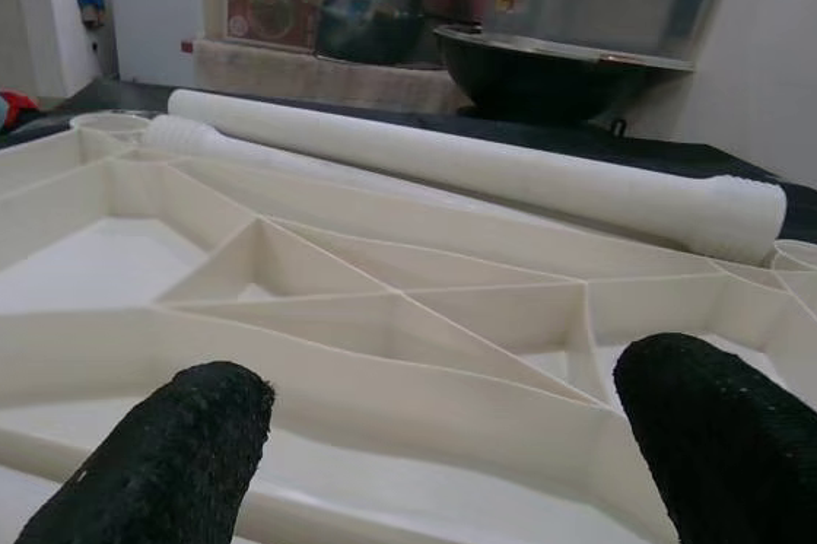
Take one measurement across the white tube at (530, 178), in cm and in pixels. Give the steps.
Physical size ≈ 42.2 cm
Edge pixels: (170, 106), (779, 228)
Size in the image = √((779 - 170)² + (228 - 106)²) = 621 px
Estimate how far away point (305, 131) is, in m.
0.41
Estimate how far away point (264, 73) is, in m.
1.09
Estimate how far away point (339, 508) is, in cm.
16.2
